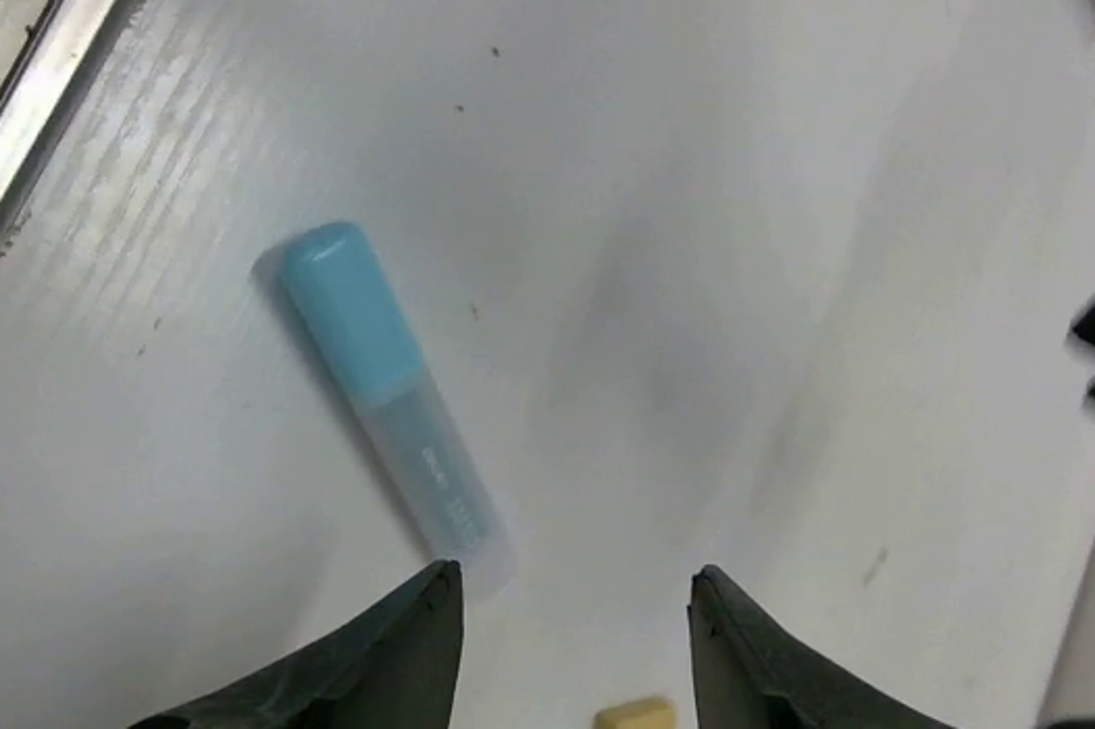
<question>Before I do anything, I need to know how wide the light-blue marker is. (Unit: centimeters)</question>
<answer>approx. 2.3 centimeters</answer>
<question>Please report the distance between the lens and the light-blue marker. (Unit: centimeters)</question>
<answer>approx. 20.2 centimeters</answer>
